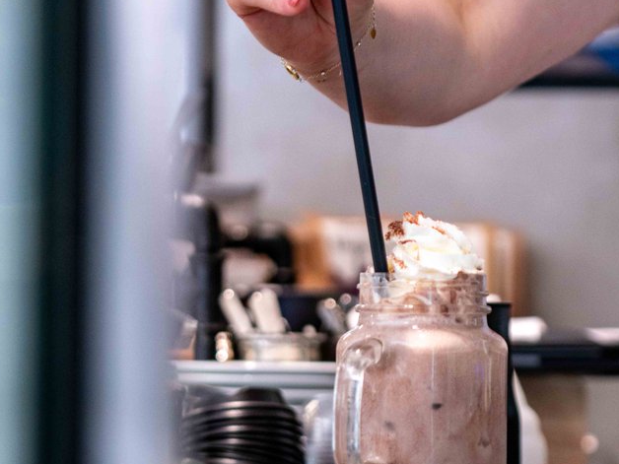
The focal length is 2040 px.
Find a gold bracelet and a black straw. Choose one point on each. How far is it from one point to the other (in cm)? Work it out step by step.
Gold bracelet: pixel (333, 66), depth ≈ 111.6 cm
Black straw: pixel (350, 79), depth ≈ 103.5 cm
Offset in the image plane ≈ 2.0 cm
Depth offset = 111.6 - 103.5 = 8.1 cm
Straight-line distance = √(offset in the image plane² + depth offset²) = √(2.0² + 8.1²) = 8.3 cm
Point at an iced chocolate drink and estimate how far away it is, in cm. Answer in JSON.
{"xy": [422, 389], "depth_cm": 104.8}
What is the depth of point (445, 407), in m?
1.051
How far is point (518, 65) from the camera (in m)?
1.244
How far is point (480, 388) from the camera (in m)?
1.064
